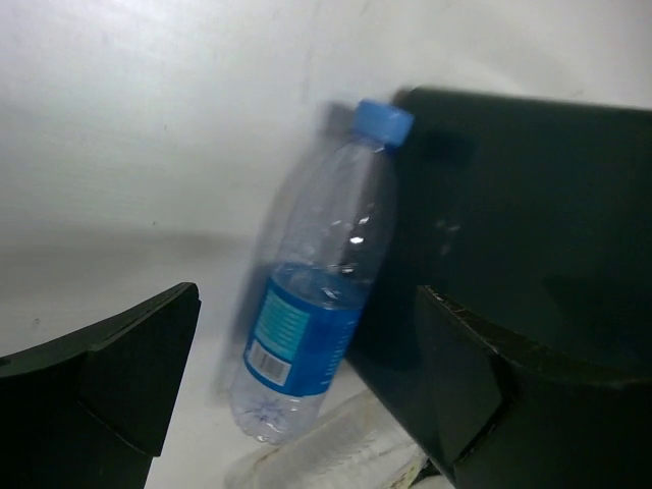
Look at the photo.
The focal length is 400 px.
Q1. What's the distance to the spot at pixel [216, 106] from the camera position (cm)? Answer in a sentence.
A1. Along the camera's viewing axis, the spot at pixel [216, 106] is 20.5 cm out.

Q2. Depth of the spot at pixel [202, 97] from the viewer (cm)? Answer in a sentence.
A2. From the viewpoint of this photo, the spot at pixel [202, 97] is 19.9 cm away.

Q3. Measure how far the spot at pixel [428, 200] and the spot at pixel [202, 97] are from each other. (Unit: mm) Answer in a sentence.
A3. Going straight from the spot at pixel [428, 200] to the spot at pixel [202, 97] covers 139 mm.

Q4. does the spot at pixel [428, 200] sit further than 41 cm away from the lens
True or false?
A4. False

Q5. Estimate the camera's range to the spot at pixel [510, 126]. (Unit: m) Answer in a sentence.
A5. In camera coordinates, the spot at pixel [510, 126] has a depth of 0.206 m.

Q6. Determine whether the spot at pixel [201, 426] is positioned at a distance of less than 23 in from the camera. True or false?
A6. True

